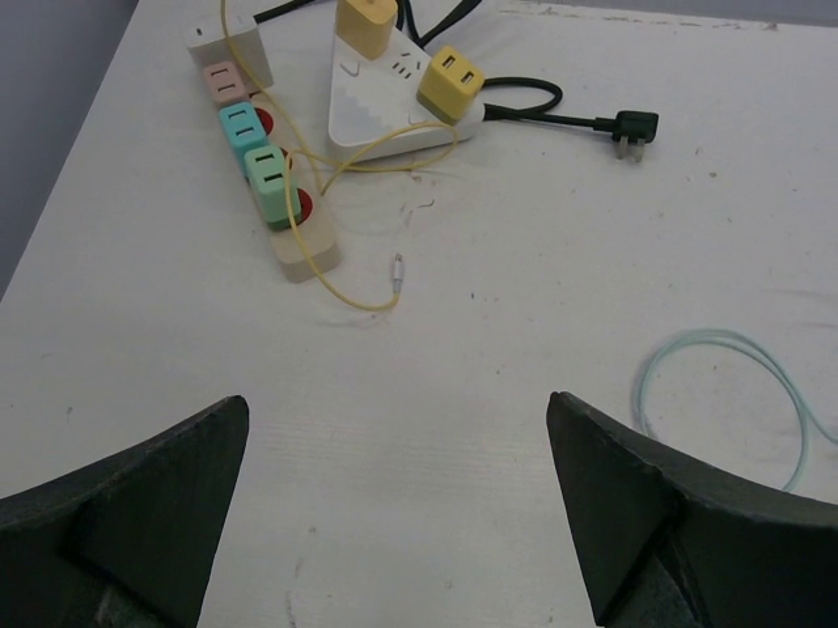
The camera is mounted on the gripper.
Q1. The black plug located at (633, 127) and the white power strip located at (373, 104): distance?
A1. Around 21.6 centimeters.

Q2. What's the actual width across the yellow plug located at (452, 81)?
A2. Around 4.2 centimeters.

